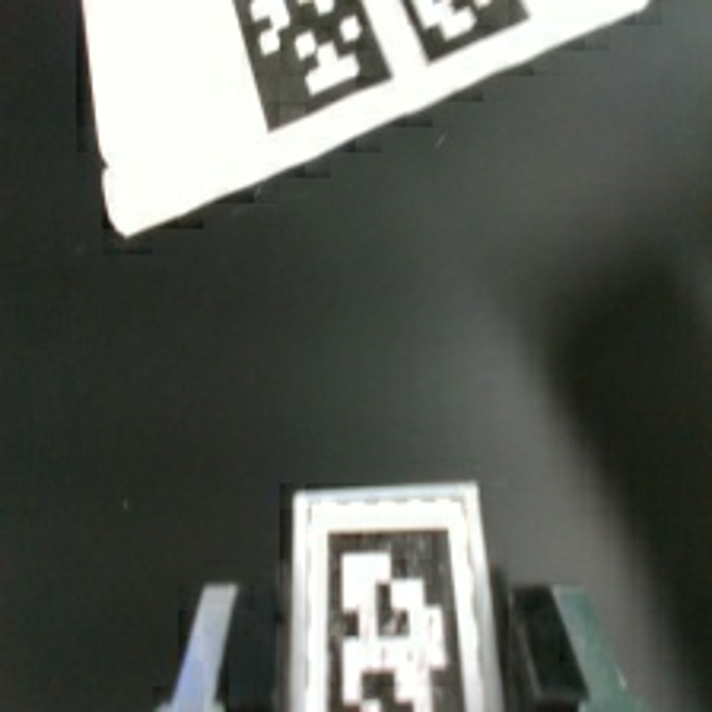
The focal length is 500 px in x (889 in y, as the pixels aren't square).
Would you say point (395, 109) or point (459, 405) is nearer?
point (459, 405)

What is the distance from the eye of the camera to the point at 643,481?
5.19 inches

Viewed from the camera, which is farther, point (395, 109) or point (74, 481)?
point (395, 109)

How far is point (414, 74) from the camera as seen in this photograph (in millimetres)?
183

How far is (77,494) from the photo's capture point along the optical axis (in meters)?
0.124

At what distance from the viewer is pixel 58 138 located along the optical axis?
0.164 metres

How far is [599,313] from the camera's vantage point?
0.150m

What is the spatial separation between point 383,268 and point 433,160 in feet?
0.109

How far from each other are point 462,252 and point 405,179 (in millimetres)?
25

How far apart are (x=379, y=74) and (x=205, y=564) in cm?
11.4

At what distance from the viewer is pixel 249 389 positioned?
0.136 meters

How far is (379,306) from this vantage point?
0.147m

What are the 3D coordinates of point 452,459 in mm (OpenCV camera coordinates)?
(24, 16, 132)

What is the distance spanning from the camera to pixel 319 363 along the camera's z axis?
0.458 ft

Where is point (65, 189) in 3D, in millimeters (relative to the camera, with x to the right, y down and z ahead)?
(-92, -28, 157)

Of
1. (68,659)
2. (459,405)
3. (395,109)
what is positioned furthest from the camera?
(395,109)

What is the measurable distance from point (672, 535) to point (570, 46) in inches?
4.48

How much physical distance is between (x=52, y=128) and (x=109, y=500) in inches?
3.31

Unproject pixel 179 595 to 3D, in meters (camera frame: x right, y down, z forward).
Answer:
(-0.042, 0.032, 0.117)

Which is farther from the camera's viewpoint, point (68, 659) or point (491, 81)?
point (491, 81)

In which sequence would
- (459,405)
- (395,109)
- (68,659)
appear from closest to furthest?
(68,659)
(459,405)
(395,109)

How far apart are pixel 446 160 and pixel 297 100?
5.3cm

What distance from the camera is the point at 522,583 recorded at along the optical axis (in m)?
0.121
